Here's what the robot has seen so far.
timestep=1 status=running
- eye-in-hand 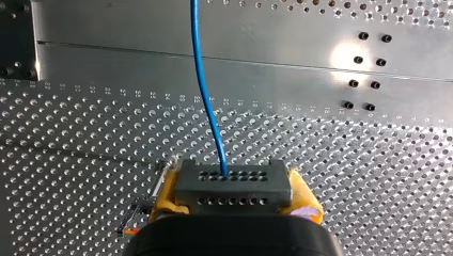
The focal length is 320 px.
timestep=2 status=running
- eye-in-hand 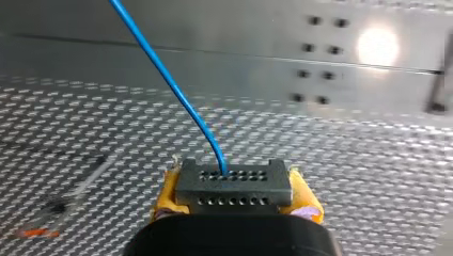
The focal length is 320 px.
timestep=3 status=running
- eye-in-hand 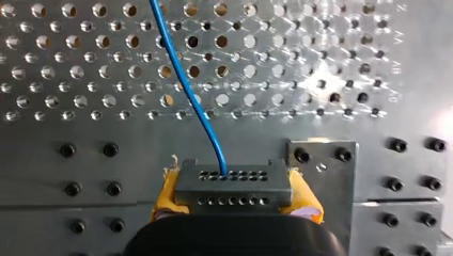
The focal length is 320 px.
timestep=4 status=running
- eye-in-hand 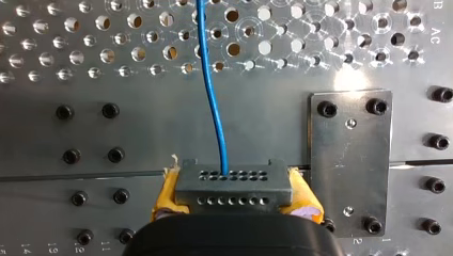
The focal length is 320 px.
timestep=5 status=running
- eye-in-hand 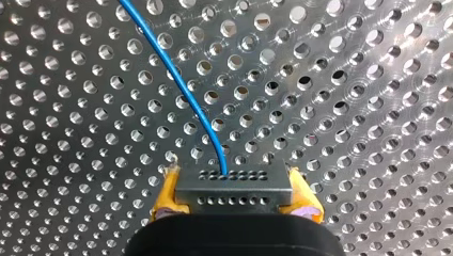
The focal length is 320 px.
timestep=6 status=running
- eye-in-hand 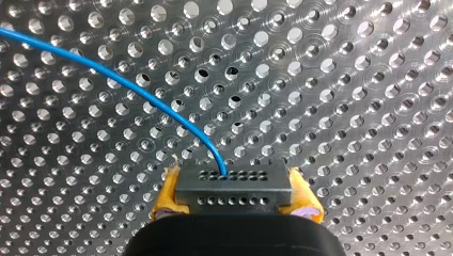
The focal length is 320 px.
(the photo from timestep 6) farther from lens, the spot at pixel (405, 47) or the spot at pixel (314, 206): The spot at pixel (405, 47).
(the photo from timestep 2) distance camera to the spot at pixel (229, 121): 17 inches.
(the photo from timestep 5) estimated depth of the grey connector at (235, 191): 5 inches.
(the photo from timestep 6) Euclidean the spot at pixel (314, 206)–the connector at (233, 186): 1 inch.
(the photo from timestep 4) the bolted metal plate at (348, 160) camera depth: 8 inches.
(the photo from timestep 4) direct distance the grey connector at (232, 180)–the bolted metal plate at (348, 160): 5 inches.
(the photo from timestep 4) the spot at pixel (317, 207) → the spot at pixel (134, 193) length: 6 inches.
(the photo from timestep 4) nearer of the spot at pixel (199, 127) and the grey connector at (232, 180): The grey connector at (232, 180).
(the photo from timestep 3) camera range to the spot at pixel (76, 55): 9 inches.
